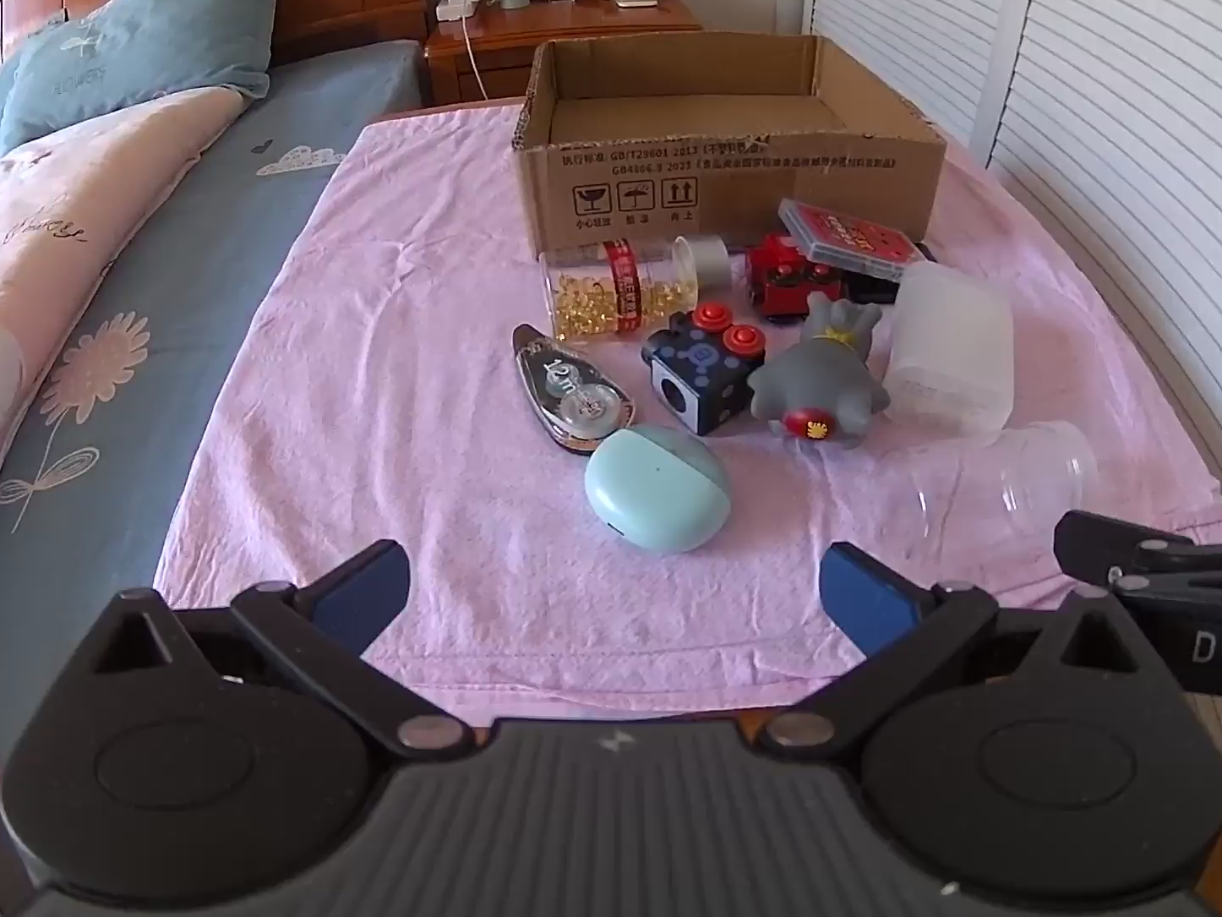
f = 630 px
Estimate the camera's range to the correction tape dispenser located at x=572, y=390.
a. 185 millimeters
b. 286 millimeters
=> b.
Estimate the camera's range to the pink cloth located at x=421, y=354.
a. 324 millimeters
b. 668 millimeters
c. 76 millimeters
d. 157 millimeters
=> a.
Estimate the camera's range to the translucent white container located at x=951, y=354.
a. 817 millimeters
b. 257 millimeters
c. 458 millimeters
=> b.
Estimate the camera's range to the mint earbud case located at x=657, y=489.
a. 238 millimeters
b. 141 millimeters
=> a.
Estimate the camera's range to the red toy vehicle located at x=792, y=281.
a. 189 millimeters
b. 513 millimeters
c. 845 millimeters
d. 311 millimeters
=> d.
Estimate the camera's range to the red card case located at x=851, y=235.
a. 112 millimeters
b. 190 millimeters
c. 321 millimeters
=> c.
